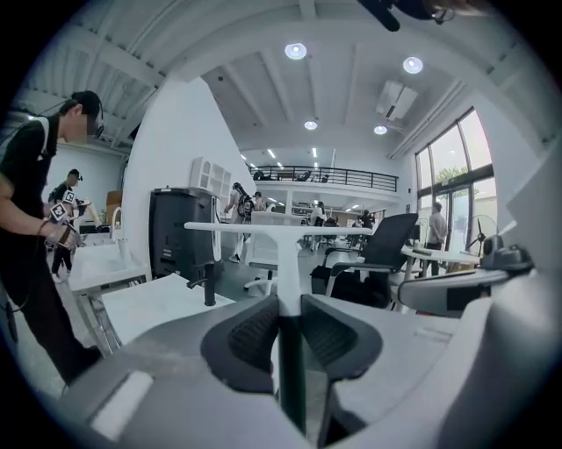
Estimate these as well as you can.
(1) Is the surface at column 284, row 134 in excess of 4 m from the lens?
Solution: yes
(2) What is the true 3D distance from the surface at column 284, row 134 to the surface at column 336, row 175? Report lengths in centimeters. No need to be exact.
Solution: 305
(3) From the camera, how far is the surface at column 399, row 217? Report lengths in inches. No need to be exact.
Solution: 29
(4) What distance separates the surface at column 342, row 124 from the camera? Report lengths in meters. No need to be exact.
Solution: 4.42
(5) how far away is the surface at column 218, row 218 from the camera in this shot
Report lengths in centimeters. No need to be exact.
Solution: 146
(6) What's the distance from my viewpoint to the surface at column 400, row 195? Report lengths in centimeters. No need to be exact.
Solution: 435
